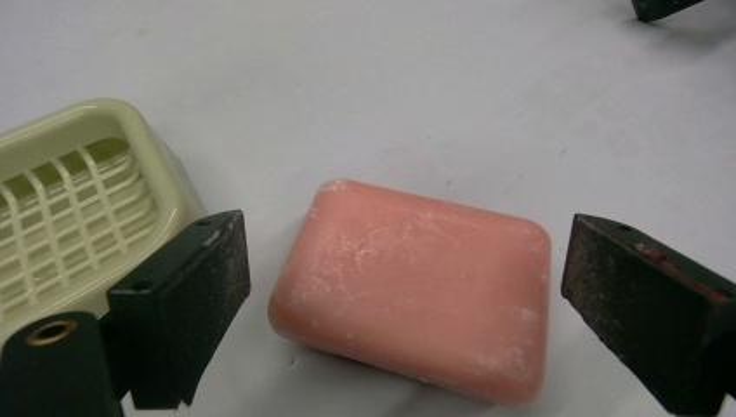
Q1. Which sits in front relative to the camera, the pink soap bar @ (412, 301) or point (672, 362)? Tell me briefly.
A1. Point (672, 362).

